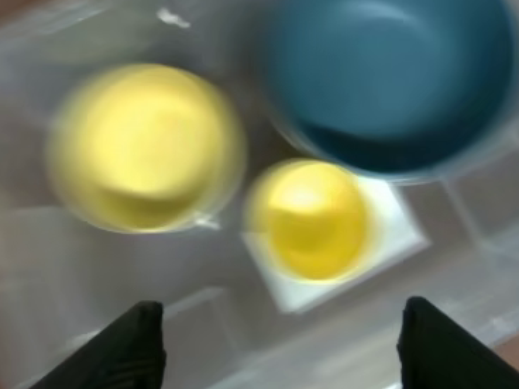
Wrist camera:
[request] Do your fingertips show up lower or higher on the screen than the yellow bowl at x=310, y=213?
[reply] The fingertips are lower in the image.
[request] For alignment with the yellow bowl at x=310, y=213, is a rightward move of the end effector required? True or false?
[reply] true
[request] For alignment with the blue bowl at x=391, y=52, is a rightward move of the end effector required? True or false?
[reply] true
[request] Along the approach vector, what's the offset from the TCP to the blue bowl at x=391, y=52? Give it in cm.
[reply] The forward offset of the blue bowl at x=391, y=52 from the gripper's fingertips along the approach axis is 28.3 centimeters.
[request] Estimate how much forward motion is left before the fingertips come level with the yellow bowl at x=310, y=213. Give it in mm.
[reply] The remaining forward travel before the fingers are even with the yellow bowl at x=310, y=213 is 174 millimeters.
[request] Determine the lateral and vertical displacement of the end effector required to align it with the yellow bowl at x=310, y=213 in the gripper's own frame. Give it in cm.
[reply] To center the yellow bowl at x=310, y=213 on the tool axis, the gripper moves 2.5 centimeters right and 8.5 centimeters down.
